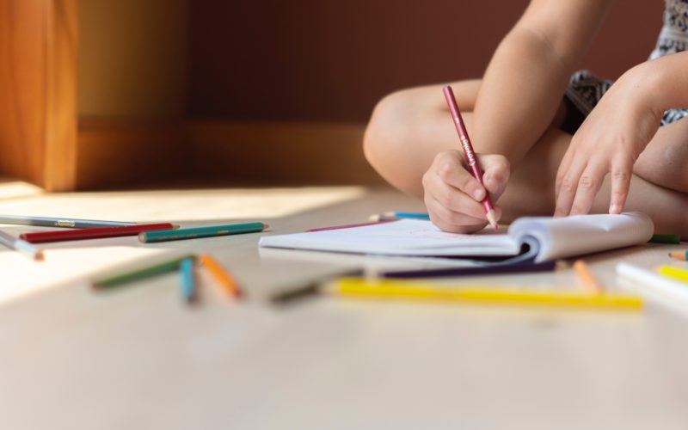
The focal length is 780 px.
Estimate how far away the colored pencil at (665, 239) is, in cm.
84.5
